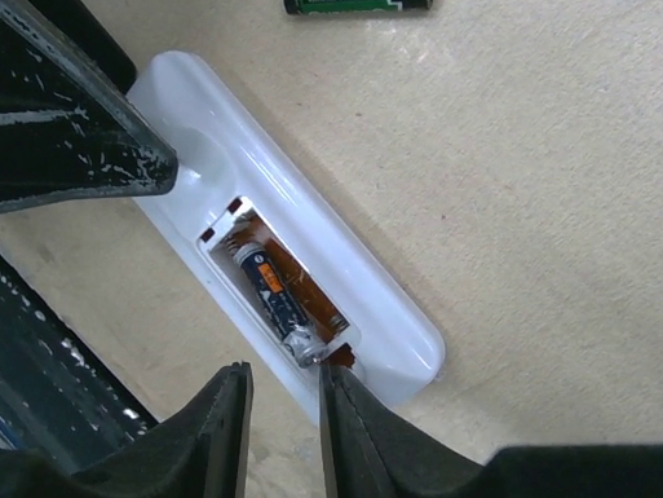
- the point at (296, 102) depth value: 18.0 cm
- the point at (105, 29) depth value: 18.1 cm
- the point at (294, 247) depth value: 16.6 cm
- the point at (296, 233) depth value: 16.6 cm
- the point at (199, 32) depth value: 18.7 cm
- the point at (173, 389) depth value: 21.3 cm
